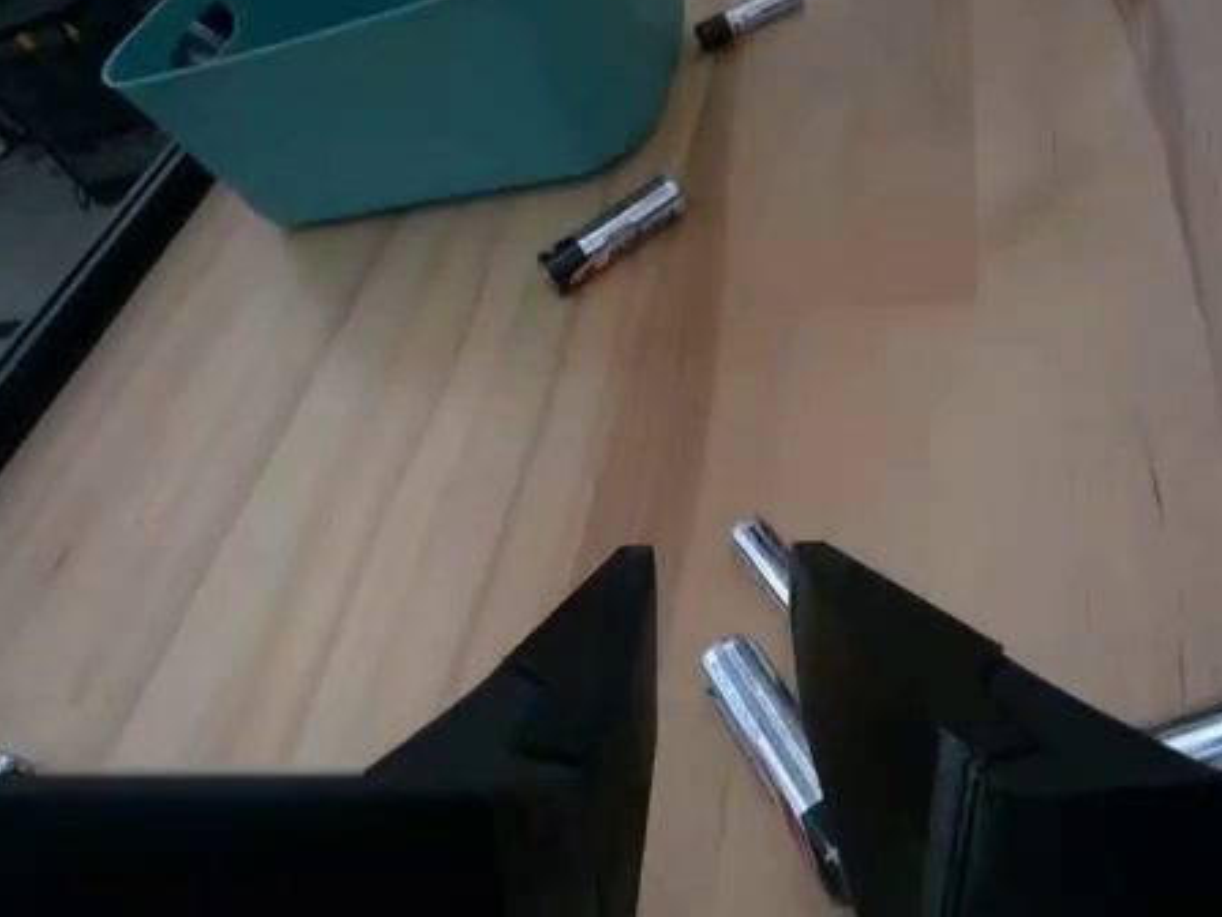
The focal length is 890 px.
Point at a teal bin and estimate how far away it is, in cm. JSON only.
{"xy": [440, 69], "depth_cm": 27.4}
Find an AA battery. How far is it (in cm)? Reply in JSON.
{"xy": [778, 1], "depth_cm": 33.4}
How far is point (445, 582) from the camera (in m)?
0.221
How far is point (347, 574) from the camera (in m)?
0.235
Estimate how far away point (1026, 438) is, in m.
0.192
